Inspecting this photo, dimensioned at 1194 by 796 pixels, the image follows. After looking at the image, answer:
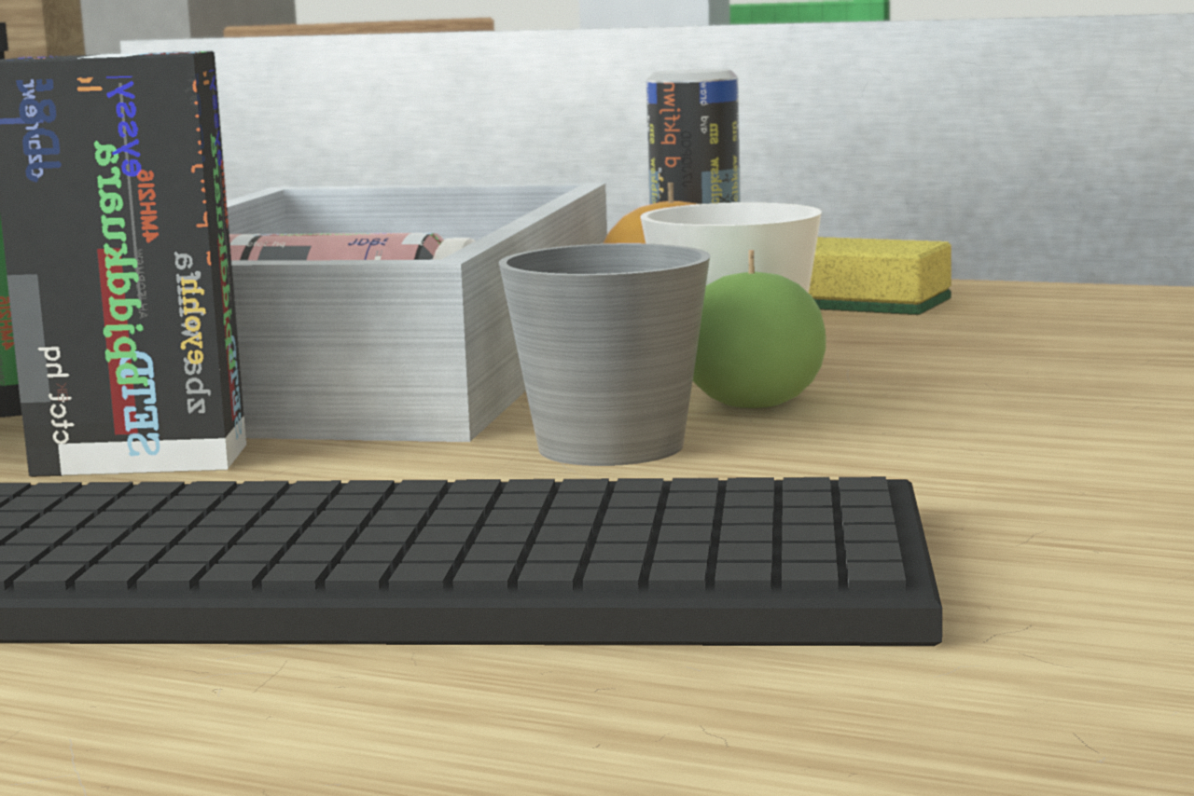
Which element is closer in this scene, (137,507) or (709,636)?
(709,636)

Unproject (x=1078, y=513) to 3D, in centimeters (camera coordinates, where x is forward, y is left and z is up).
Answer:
(63.3, -16.7, -4.0)

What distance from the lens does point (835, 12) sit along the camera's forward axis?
11.714 ft

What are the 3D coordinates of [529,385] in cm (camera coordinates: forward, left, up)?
(72.7, 2.7, 0.5)

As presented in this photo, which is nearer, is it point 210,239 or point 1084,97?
point 210,239

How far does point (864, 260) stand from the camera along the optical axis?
3.336 ft

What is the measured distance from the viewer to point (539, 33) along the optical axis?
147.9 cm

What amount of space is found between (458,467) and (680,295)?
0.365 ft

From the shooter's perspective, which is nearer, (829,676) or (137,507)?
(829,676)

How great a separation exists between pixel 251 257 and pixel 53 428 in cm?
17.2

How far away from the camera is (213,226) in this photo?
71.9 cm

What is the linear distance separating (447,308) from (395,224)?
0.310 metres

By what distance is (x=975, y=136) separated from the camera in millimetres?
1357

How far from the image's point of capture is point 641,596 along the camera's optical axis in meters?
0.521

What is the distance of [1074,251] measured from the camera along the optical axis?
1346mm

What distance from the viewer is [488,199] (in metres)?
1.037

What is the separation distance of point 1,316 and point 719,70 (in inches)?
16.95
